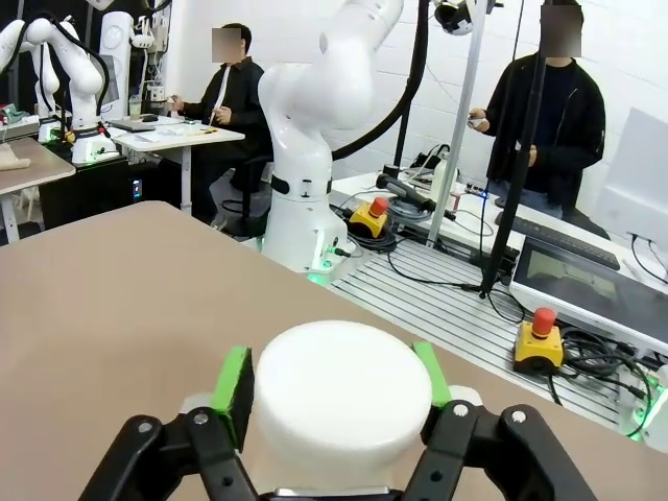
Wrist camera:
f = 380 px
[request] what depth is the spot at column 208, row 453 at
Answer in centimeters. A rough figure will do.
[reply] 9 centimeters.
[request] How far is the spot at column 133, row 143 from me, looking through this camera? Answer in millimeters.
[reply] 1474 millimeters.
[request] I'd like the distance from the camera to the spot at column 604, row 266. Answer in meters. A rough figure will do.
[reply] 0.86 meters.
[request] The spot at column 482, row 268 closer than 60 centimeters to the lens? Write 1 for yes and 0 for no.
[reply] 0
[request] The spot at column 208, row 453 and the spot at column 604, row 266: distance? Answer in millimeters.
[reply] 1104 millimeters.
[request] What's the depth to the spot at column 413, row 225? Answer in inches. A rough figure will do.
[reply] 38 inches.
